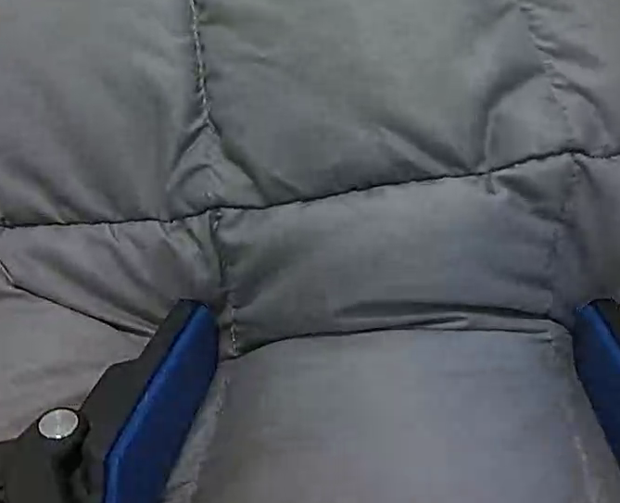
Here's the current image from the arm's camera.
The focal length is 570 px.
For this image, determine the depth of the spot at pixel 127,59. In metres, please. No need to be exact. 0.12 metres
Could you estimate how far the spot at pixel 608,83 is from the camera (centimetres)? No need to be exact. 10 centimetres
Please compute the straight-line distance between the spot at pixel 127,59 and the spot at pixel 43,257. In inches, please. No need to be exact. 2 inches
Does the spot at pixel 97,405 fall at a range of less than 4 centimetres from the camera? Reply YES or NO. NO
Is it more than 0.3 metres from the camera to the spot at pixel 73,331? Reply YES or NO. NO
